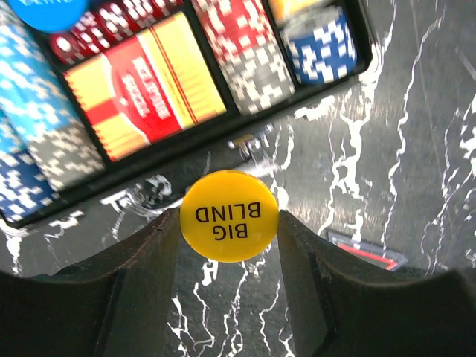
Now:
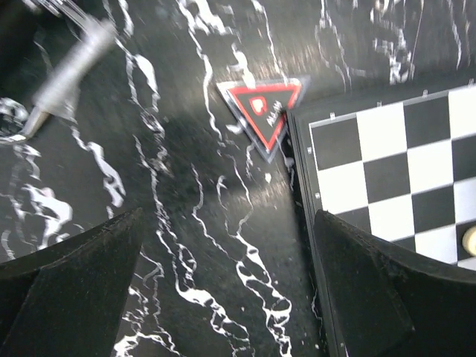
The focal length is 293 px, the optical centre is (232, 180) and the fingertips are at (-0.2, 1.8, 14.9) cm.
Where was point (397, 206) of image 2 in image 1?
out of view
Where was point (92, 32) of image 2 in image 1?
[258, 159]
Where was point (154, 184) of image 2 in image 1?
[242, 281]
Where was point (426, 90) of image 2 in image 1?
out of view
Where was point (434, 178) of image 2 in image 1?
out of view
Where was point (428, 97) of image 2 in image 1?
out of view
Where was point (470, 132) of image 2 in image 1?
out of view
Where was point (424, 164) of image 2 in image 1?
out of view
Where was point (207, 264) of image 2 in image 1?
[250, 352]
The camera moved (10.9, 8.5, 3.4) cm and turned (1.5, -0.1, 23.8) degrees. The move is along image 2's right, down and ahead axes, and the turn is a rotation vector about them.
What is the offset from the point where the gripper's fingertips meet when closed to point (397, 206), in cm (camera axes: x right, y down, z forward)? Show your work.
Match in image 1: out of view, so can't triangulate
Depth by eye ≈ 22.9 cm
Right of the camera ≈ 13.1 cm
Down from the camera ≈ 2.0 cm
From the fingertips = (right, down, depth) − fingertips = (13.1, 2.0, 22.9) − (-0.2, 1.8, 14.9) = (13.3, 0.2, 8.0) cm
Would closing now pinch that exact spot? no
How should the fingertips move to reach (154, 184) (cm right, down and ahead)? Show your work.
Match in image 1: (242, 281)
Lens distortion: small
With the camera's turn undone = (242, 281) rotated by (-1.5, 0.1, -23.8) degrees = (284, 277)
Parallax in x = 284 − 154 = 130 px
Pixels from centre = 284 − 232 = 52 px
Depth = (focal length × move right − pixels from centre × move ahead) / parallax = (293 × 10.9 − 52 × 3.4) / 130 = (3193.7 − 176.8) / 130 = 3016.9 / 130 = 23.2 cm
Right of the camera = (x − centre x) × depth / focal length = (154 − 232) × 23.2 / 293 = -6.2 cm
Down from the camera = (y − centre y) × depth / focal length = (184 − 180) × 23.2 / 293 = 0.3 cm
From the fingertips = (right, down, depth) − fingertips = (-6.2, 0.3, 23.2) − (-0.2, 1.8, 14.9) = (-6.0, -1.5, 8.3) cm
Would closing now pinch that exact spot? no
